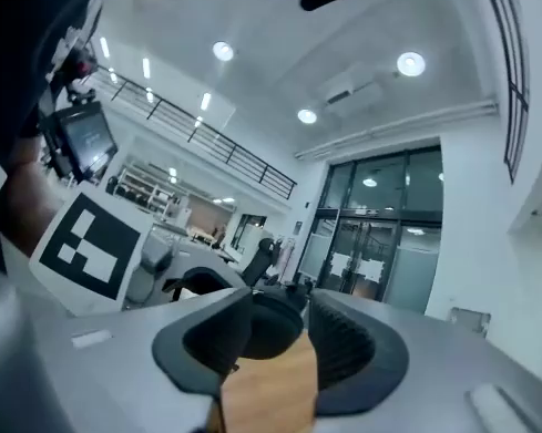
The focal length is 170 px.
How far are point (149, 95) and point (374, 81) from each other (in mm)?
5801

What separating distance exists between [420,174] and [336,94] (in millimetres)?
2560

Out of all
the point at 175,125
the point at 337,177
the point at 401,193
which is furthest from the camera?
the point at 337,177

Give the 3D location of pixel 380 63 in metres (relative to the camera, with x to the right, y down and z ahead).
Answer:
(2.197, -3.122, 2.223)

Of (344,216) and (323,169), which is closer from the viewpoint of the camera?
(344,216)

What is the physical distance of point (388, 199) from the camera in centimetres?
329.3

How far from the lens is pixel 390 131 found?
3146mm

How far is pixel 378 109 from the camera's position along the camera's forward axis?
3.215 metres

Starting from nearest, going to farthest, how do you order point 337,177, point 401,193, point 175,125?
point 401,193 < point 175,125 < point 337,177

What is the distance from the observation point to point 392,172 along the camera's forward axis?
339.7 centimetres

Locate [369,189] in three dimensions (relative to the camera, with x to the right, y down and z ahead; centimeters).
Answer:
(249.5, -66.2, 379.7)

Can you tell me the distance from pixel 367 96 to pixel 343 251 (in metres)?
3.822

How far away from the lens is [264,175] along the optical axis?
5.075 meters

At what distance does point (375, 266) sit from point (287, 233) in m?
2.696

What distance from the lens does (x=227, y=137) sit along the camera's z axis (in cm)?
445.5

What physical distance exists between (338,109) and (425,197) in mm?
3073

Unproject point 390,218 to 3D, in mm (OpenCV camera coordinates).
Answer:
(2510, 70, 3035)

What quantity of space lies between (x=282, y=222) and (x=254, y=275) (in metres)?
3.946

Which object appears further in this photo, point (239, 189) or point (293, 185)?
point (293, 185)

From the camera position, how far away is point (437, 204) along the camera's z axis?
2.357 meters

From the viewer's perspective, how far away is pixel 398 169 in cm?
329.3

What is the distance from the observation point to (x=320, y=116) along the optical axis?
4.351 metres

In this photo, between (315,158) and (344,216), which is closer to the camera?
(344,216)
